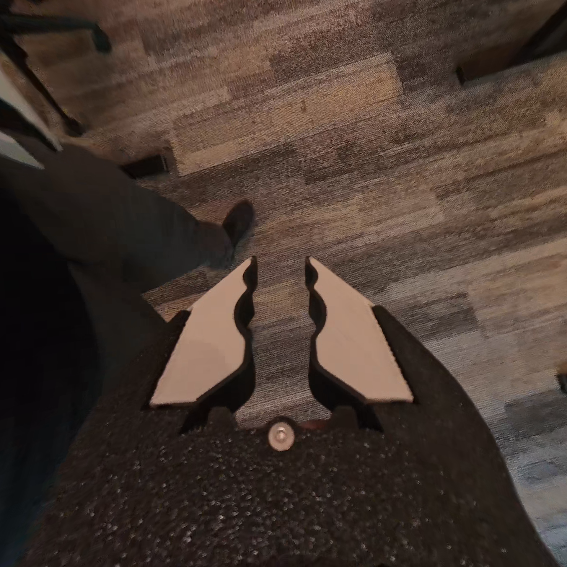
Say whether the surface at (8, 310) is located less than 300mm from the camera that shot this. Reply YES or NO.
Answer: YES
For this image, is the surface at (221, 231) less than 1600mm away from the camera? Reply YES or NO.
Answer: YES
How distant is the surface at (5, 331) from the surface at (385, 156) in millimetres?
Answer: 1174mm
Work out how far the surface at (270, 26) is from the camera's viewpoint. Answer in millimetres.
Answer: 1023mm
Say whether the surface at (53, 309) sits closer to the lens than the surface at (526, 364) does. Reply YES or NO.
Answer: YES
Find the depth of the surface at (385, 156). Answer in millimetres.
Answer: 989mm
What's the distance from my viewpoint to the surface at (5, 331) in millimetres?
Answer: 170mm
